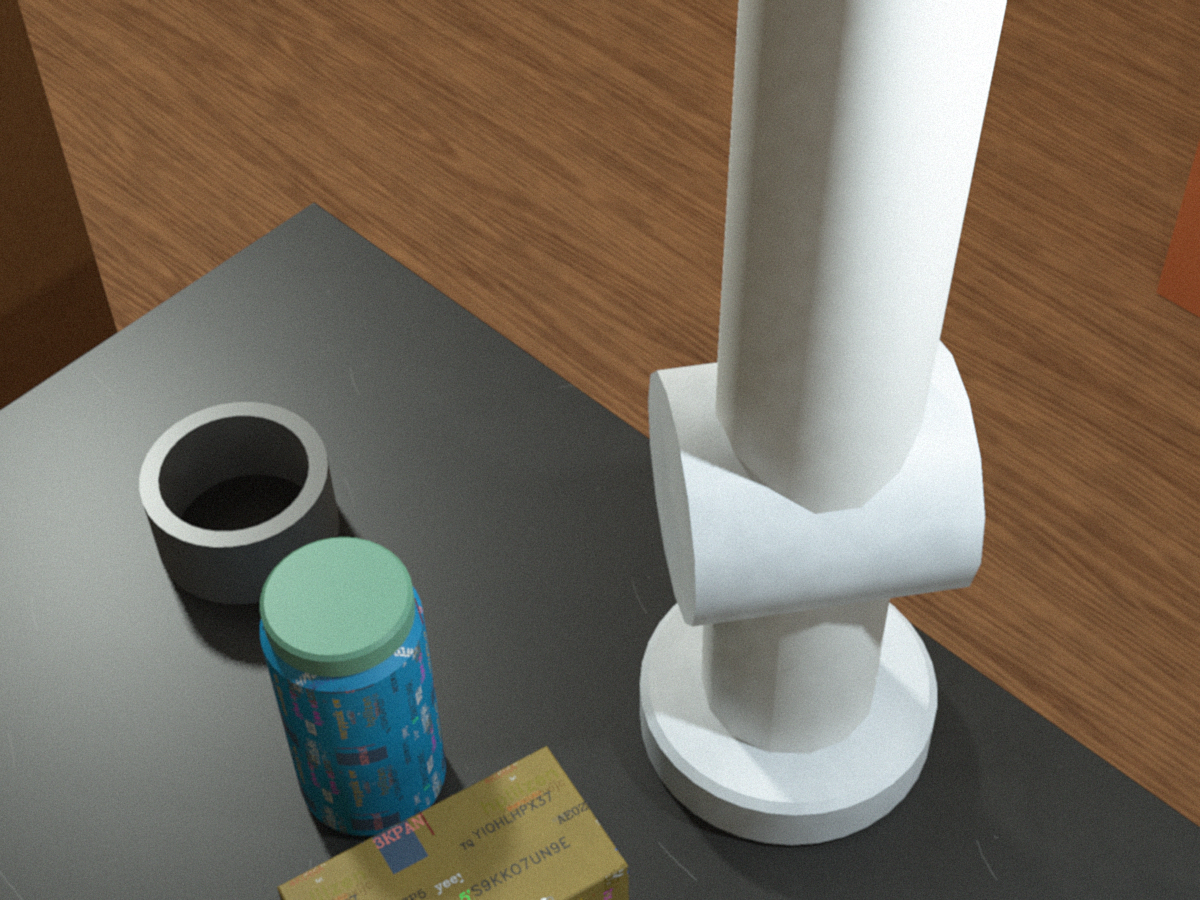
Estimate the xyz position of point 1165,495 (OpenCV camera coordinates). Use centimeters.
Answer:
(64.5, 5.2, 222.4)

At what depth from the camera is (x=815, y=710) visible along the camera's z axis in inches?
33.87

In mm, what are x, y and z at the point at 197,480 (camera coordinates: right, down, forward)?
(-212, 16, 1029)

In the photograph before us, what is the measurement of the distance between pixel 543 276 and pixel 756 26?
188.9cm

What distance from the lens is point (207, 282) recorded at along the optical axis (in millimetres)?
1140

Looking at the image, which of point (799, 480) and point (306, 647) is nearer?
point (799, 480)

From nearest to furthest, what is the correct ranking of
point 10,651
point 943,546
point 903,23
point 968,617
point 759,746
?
point 903,23, point 943,546, point 759,746, point 10,651, point 968,617

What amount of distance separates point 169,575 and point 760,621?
343 mm

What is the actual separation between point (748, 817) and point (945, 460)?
21.7cm

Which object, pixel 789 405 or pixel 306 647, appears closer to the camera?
pixel 789 405

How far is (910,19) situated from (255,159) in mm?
2155

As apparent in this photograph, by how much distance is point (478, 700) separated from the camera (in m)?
0.951

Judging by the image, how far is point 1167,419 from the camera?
2.298 metres

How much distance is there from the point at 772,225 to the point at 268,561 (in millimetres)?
418

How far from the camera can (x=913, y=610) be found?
2.128 meters

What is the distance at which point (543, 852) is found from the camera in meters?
0.818

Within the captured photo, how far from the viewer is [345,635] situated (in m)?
0.799

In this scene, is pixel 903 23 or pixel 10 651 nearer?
pixel 903 23

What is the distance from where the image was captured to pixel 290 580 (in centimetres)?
81.8

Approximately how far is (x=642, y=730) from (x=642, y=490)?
155 mm

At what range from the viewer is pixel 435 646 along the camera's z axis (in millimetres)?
972

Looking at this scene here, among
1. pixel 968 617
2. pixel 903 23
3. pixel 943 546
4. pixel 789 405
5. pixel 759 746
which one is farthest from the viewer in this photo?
pixel 968 617

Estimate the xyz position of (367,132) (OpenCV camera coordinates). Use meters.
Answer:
(-0.316, -0.432, 2.654)
